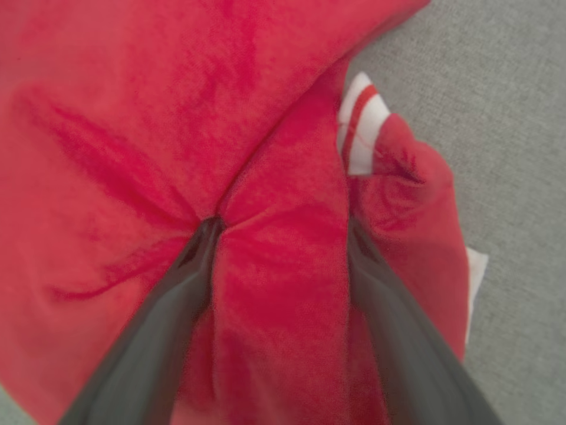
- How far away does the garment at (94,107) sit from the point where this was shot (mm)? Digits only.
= 105
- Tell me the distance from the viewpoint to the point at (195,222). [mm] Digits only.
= 104
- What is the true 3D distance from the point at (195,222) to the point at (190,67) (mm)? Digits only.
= 55
